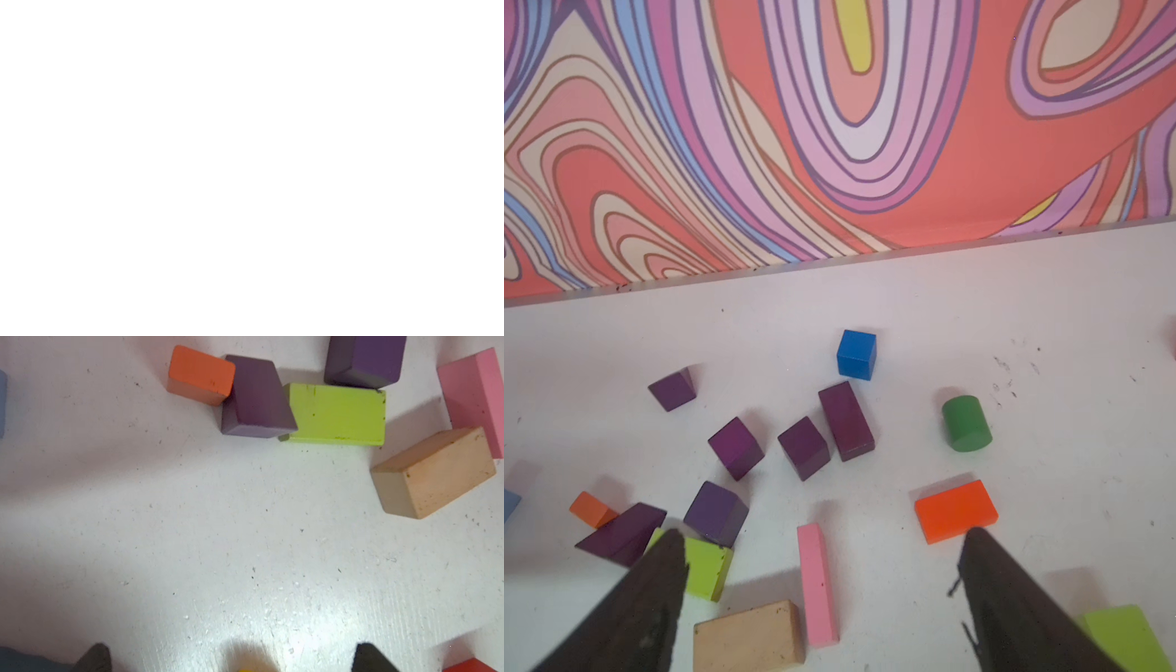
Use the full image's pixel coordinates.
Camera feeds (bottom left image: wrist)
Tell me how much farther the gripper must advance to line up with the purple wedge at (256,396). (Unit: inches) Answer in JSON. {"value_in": 3.8}
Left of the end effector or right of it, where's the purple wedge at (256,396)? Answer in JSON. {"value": "right"}
